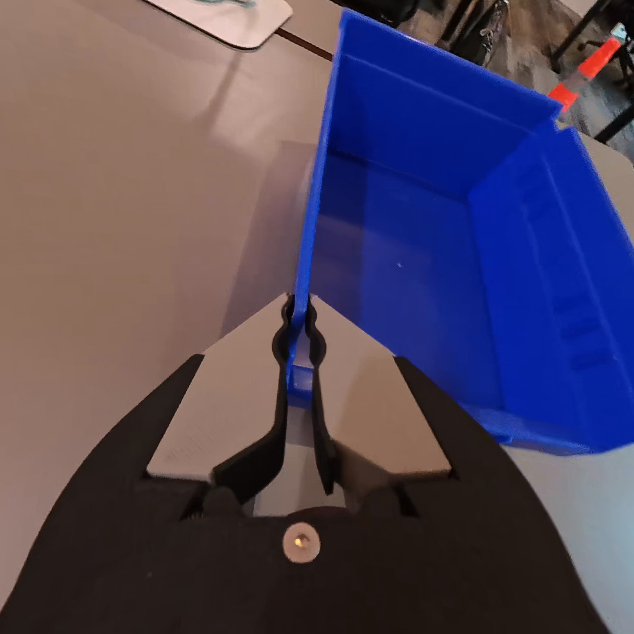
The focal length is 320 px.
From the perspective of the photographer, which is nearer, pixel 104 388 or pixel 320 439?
pixel 320 439

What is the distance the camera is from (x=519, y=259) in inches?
11.10

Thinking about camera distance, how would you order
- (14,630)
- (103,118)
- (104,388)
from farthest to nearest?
(103,118) → (104,388) → (14,630)

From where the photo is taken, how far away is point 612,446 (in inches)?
7.38

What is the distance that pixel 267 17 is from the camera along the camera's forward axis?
420 millimetres

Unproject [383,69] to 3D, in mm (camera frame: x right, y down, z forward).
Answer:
(54, -208, 277)

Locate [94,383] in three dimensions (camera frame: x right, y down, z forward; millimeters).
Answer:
(-128, 38, 172)

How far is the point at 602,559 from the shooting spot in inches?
8.80

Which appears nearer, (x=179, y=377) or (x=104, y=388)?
(x=179, y=377)

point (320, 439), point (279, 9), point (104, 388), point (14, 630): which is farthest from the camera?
point (279, 9)

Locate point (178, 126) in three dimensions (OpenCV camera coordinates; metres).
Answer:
(-0.128, -0.172, 0.286)

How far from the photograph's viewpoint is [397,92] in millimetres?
290

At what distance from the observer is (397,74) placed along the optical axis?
280 millimetres

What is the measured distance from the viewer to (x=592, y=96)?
3.294m

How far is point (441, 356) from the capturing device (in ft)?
0.837

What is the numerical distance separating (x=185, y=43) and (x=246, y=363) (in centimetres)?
42.2

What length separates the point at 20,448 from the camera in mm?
148

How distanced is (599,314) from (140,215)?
0.323 m

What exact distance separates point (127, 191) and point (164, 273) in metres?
0.079

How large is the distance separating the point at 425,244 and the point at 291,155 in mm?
158

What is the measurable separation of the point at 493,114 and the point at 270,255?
24.4 cm

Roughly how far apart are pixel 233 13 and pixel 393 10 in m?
1.617

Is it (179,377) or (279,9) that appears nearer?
(179,377)
